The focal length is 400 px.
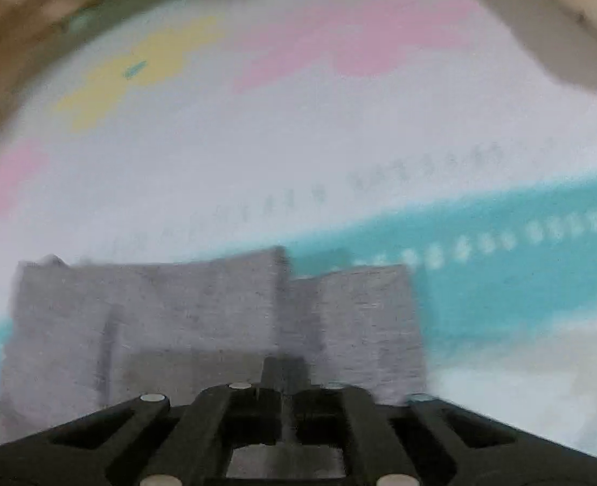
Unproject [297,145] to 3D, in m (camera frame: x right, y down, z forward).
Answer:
(0.000, -0.086, 0.348)

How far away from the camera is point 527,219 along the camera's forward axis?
9.46 inches

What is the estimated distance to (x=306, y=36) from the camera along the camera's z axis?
0.464 metres

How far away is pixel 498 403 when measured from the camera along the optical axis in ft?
0.608

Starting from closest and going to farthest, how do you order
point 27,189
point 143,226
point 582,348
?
point 582,348 → point 143,226 → point 27,189

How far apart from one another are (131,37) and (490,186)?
75.4cm

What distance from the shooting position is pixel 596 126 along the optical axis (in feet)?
0.866

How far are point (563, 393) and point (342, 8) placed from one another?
51.5cm

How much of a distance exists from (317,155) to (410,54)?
169mm

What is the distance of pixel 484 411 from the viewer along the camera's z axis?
0.186m

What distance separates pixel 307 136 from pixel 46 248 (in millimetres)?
312

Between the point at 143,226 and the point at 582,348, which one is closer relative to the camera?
the point at 582,348

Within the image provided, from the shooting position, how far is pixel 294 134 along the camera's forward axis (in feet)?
1.172

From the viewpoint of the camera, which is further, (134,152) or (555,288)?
(134,152)

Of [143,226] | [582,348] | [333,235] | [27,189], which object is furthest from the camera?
[27,189]

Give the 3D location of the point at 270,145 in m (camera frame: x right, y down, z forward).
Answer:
(-0.024, -0.088, 0.358)

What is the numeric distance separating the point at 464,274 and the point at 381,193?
8.8 cm

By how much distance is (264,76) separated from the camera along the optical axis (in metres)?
0.434

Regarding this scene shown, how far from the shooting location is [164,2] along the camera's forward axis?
771 mm

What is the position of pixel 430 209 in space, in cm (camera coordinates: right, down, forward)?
(9.1, -2.5, 26.9)

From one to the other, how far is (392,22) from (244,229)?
0.325 meters

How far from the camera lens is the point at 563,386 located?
0.177m
